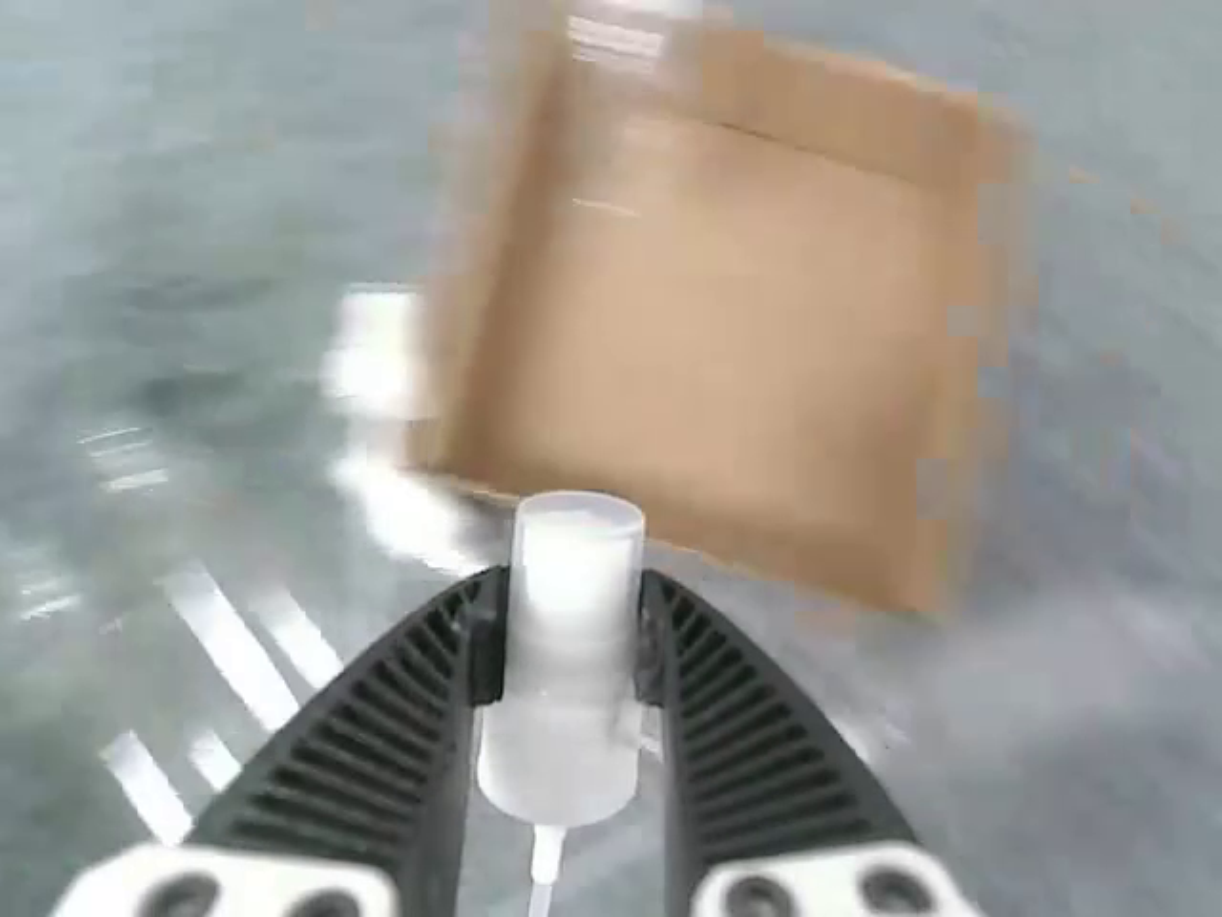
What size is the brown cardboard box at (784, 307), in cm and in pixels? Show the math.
True span ≈ 18.7 cm
Edges: (473, 217), (979, 364)
Span in pixels = √((979 − 473)² + (364 − 217)²) = 527 px
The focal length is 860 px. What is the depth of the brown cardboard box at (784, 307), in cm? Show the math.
Depth = focal length × true span / span in pixels = 860 × 18.7 / 527 = 30.5 cm
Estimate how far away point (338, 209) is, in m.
0.298
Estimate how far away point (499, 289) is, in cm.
30.1
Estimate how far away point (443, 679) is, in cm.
10.6
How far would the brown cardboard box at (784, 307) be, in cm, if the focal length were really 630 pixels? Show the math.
Depth = focal length × true span / span in pixels = 630 × 18.7 / 527 = 22.4 cm
